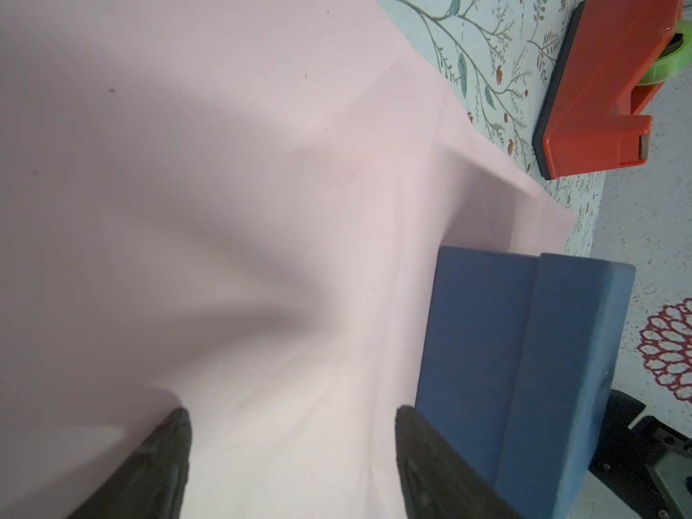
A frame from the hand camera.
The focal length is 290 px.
nearest pick (the spot at (0, 459), the spot at (318, 76)): The spot at (0, 459)
nearest pick (the spot at (541, 324), the spot at (5, 42)): The spot at (5, 42)
the spot at (179, 470) depth estimate: 2.7 in
the spot at (139, 188) depth from viewpoint: 2.8 in
the spot at (110, 44) depth: 2.4 in
